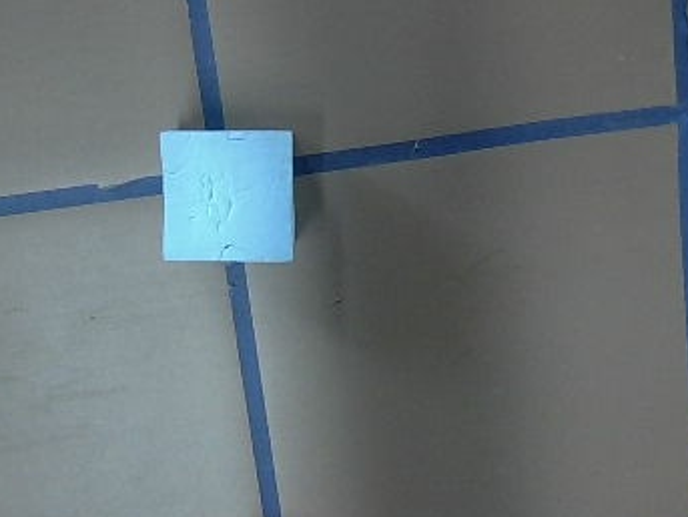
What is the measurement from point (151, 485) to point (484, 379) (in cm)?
18.8

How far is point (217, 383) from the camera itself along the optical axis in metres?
0.489

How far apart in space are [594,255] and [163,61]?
9.52 inches

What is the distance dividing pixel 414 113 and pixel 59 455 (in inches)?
10.24

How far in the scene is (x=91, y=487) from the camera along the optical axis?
0.494 meters

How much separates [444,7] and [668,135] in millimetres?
132

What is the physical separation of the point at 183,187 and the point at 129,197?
0.224 feet

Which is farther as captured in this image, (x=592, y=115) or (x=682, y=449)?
(x=682, y=449)

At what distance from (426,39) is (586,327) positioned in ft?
0.565

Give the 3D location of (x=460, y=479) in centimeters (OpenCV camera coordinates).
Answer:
(6.3, 12.1, 50.5)

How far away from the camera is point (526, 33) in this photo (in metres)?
0.471

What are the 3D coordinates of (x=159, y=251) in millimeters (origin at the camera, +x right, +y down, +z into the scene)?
(-95, -4, 476)

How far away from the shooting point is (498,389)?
19.62 inches

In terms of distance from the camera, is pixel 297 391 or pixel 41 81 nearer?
pixel 41 81

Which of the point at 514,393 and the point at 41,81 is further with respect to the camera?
the point at 514,393

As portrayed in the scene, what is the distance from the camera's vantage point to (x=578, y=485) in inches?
20.06

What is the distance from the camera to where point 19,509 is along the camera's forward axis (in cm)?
49.3

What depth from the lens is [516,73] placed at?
47.3cm

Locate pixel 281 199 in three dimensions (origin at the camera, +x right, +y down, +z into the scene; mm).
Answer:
(-28, -26, 417)

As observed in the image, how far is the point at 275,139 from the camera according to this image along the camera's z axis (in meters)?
0.415

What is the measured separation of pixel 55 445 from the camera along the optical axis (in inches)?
19.25
